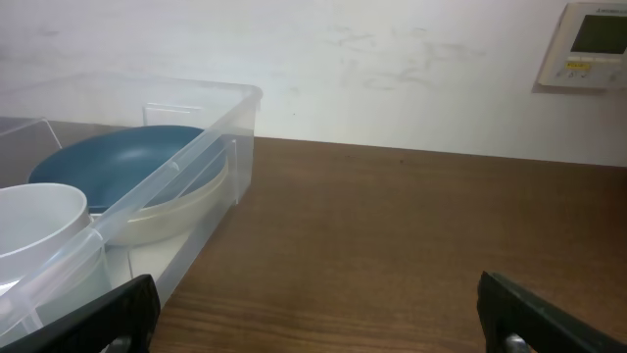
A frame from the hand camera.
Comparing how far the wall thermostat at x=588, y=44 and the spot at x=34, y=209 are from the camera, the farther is the wall thermostat at x=588, y=44.
